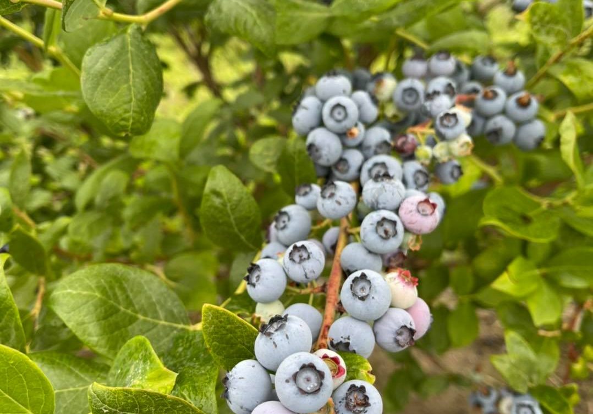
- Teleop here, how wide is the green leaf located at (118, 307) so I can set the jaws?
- Around 31 millimeters
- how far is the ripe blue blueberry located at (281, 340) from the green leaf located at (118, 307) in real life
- Around 76 millimeters
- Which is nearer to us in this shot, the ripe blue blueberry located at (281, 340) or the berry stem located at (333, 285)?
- The ripe blue blueberry
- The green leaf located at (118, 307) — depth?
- Around 232 millimeters
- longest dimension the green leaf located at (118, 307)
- Around 47 millimeters
